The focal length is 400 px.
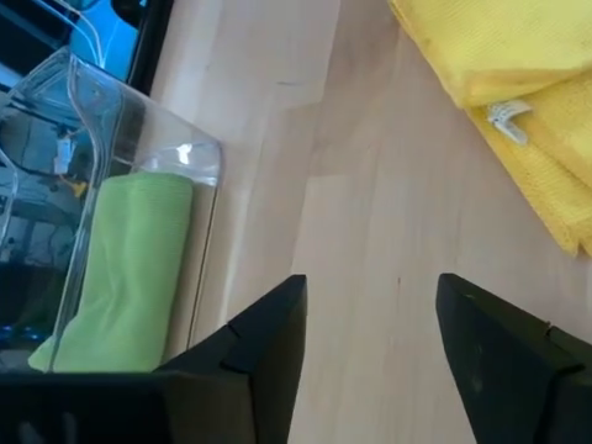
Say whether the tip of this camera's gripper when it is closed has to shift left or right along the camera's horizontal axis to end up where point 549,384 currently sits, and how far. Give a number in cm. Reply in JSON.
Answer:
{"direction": "right", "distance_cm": 1.8}

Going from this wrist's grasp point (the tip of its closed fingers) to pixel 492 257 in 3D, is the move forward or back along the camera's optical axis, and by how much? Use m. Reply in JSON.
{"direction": "forward", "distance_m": 0.046}

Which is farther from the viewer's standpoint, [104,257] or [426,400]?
[104,257]

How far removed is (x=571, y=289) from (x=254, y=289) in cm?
16.6

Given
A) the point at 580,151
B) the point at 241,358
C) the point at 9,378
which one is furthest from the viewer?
the point at 580,151

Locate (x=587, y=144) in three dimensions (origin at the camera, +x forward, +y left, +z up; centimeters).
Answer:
(13.5, -10.6, 2.8)

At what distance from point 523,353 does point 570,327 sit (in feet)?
0.300

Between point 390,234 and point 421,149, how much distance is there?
0.144ft

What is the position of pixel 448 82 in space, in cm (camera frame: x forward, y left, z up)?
(17.8, -7.0, 6.4)

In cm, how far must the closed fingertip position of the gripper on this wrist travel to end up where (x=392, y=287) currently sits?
7.9

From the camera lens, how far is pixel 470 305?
0.082 metres

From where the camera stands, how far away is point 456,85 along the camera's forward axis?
17.2 centimetres

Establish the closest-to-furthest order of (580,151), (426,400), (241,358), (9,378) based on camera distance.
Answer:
(9,378) → (241,358) → (580,151) → (426,400)

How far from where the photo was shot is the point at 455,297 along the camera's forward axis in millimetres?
90

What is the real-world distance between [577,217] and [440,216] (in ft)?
0.175

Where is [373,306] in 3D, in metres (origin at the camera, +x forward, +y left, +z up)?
(0.187, -0.037, -0.040)

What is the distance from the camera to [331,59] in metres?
0.248

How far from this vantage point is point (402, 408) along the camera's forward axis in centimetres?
16.5

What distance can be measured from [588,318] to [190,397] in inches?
5.61

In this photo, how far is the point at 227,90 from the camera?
0.320m

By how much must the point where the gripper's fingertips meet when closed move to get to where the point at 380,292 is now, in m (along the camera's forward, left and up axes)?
(0.078, -0.021, -0.013)

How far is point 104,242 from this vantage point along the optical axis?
12.30 inches

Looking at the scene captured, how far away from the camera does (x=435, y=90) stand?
0.192 meters

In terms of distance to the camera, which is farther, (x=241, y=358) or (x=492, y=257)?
(x=492, y=257)

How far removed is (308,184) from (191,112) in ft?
0.541

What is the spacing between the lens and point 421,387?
0.162 m
